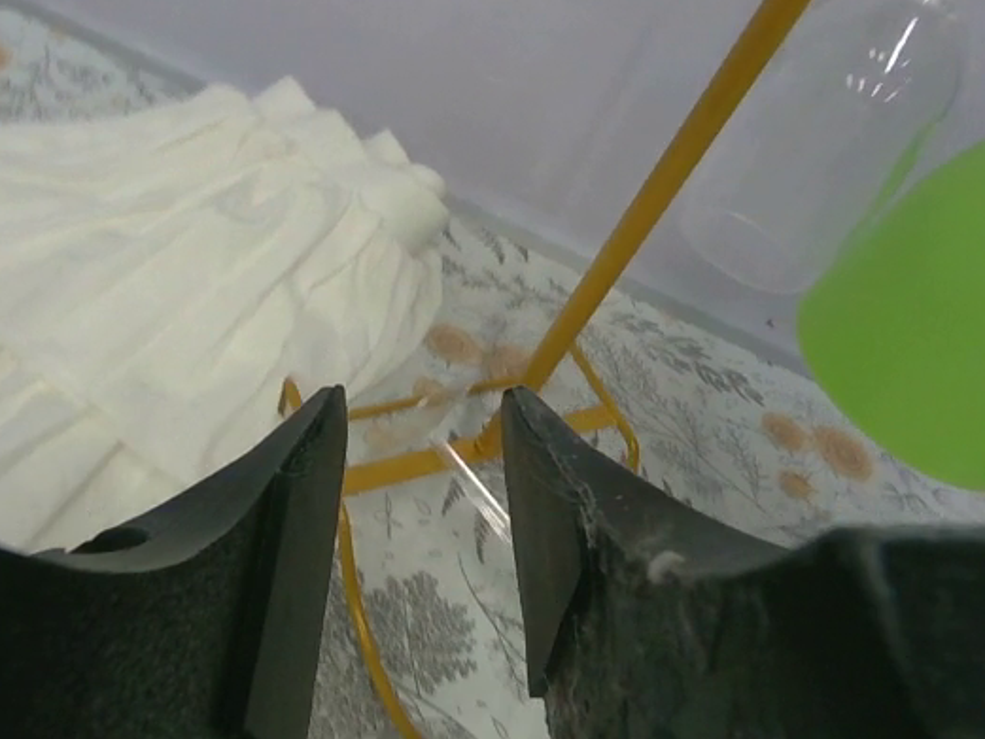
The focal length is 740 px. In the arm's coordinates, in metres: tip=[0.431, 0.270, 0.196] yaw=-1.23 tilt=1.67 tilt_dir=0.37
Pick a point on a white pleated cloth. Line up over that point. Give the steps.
White pleated cloth: at (70, 310)
Spot straight below the gripper: (297, 707)
Gap right in the image ≈ -0.119 m
Gap up in the image ≈ 0.123 m
Image right, in the arm's axes = (cos(yaw), sin(yaw)) = (cos(-1.23), sin(-1.23)) = (0.334, -0.942)
Image up, in the arm's axes = (-sin(yaw), cos(yaw)) = (0.942, 0.334)
Move = gap right * image right + gap up * image up = -0.119 * (0.334, -0.942) + 0.123 * (0.942, 0.334) = (0.076, 0.153) m
New position = tip + move = (0.431, 0.270) + (0.076, 0.153) = (0.507, 0.423) m
Length of the move = sqrt(0.076^2 + 0.153^2) = 0.171 m
Already lined up (within 0.02 m)? 0.171 >= 0.02, so no
